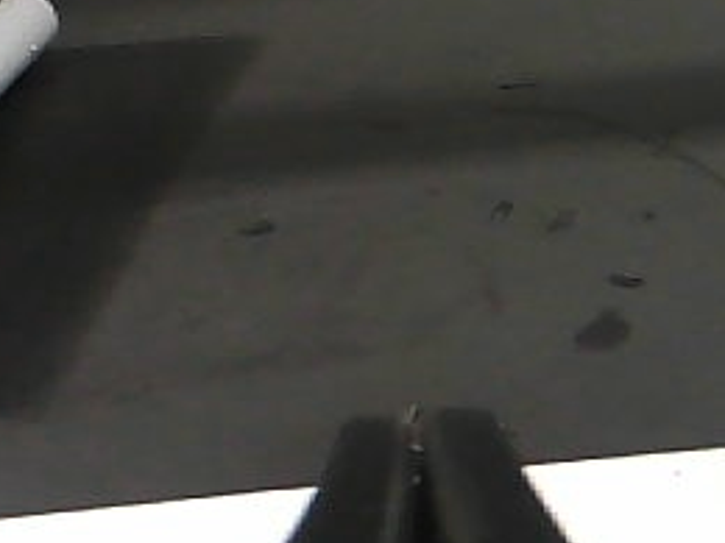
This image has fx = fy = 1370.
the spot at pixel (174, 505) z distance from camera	37.7 cm
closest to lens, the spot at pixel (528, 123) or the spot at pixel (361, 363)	the spot at pixel (361, 363)
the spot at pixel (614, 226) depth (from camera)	54.0 cm
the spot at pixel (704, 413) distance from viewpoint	42.3 cm
